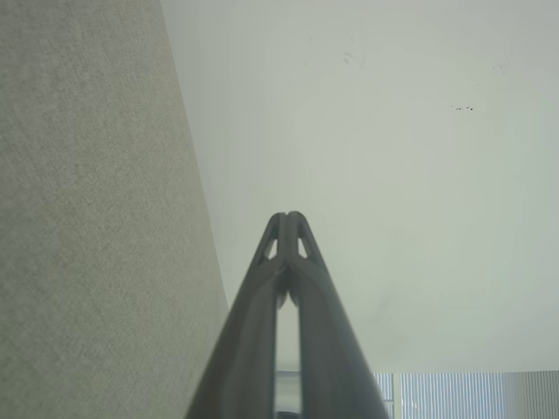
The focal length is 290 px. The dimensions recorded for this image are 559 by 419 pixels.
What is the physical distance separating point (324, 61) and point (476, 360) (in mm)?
1101

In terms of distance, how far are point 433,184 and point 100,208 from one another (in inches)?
25.35

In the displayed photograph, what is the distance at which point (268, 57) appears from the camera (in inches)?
20.54

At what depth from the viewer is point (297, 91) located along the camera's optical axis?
1.817 ft

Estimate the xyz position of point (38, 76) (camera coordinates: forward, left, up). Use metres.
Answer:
(0.146, 0.124, 0.069)

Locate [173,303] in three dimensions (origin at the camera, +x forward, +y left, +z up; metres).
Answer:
(0.302, 0.109, -0.097)

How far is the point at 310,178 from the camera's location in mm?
667

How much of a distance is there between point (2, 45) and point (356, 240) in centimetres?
72.8

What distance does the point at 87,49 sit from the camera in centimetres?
17.6

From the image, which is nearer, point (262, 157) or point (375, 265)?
point (262, 157)

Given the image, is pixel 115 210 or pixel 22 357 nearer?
pixel 22 357

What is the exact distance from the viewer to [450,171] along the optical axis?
602 mm

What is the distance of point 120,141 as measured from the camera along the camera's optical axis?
0.212 m

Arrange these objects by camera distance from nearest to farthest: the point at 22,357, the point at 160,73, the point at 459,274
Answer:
1. the point at 22,357
2. the point at 160,73
3. the point at 459,274

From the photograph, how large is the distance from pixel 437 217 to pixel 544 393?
1.003 m

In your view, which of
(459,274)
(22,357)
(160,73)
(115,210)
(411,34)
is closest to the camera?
(22,357)

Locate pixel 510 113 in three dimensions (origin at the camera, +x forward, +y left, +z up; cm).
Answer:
(51.7, -45.9, 19.0)

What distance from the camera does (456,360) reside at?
0.953 metres

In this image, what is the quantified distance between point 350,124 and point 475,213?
1.273 feet

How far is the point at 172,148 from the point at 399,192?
21.14 inches

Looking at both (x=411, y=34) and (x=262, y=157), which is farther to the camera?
(x=262, y=157)

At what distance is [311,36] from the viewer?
496 millimetres

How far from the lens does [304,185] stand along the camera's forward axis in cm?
67.8
